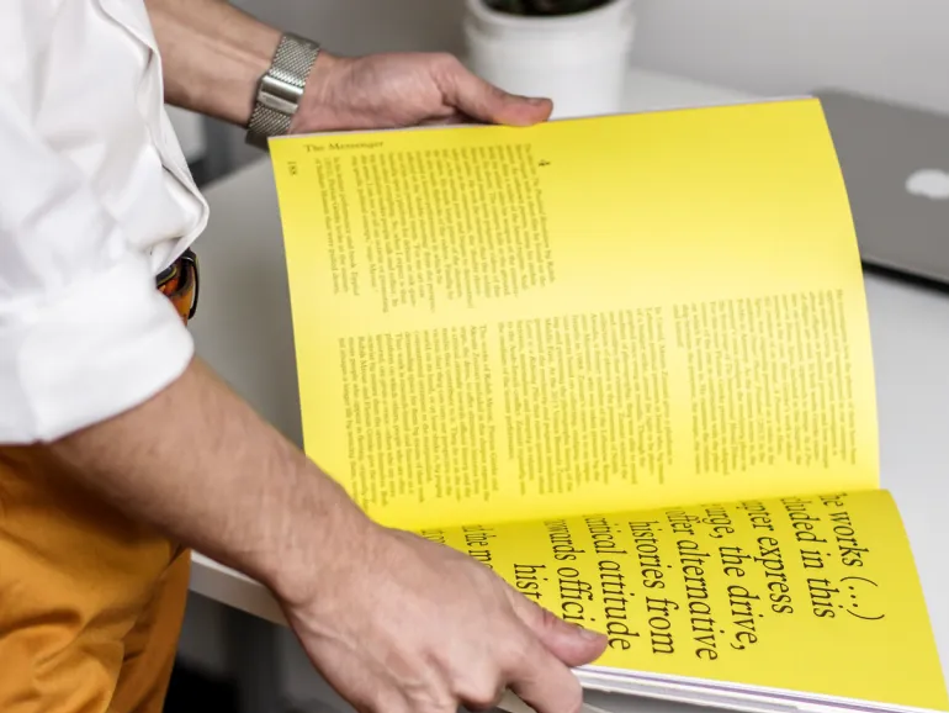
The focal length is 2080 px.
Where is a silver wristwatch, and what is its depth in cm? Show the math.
Pixel: (281, 89)
Edges: (255, 146), (303, 38)
Size in the image = sqrt((303 - 255)^2 + (146 - 38)^2) = 118 px
Real size: about 6.5 cm
Depth = focal length * real size / size in the image = 2080 * 6.5 / 118 = 114.6 cm
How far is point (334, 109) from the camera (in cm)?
115.9
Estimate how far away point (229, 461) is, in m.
0.863
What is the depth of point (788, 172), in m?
1.033
